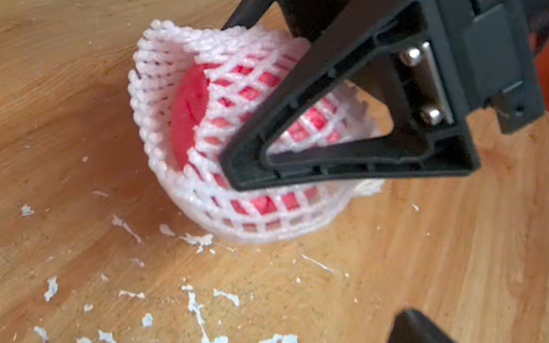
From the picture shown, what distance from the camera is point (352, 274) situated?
322 millimetres

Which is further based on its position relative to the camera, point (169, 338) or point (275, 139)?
point (169, 338)

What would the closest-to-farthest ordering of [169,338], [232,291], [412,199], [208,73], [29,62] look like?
[208,73] < [169,338] < [232,291] < [29,62] < [412,199]

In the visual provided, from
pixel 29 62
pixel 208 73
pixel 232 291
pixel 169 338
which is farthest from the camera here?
pixel 29 62

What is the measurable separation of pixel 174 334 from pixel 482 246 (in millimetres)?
243

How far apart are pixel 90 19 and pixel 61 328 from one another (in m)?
0.251

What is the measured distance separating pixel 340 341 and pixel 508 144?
0.311 meters

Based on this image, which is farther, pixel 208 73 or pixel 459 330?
pixel 459 330

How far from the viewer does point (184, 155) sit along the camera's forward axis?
17.4 cm

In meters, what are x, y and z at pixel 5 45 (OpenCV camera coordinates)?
(-0.201, -0.086, 0.311)

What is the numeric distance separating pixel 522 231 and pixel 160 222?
0.285 meters

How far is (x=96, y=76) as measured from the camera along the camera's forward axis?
1.092ft

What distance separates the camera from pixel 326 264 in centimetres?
31.8

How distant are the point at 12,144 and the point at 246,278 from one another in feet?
0.515

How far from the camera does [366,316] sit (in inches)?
12.11

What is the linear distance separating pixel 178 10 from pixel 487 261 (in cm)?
30.9

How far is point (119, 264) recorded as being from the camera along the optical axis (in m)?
0.252

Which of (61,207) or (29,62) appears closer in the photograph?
(61,207)

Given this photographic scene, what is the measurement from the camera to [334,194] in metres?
0.194

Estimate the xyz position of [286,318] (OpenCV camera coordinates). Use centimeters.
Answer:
(0.2, 7.1, 28.1)

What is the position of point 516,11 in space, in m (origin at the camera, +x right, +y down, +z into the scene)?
(0.074, -0.049, 0.165)

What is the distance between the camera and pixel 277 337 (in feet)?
0.892

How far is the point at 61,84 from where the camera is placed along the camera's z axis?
0.312 meters
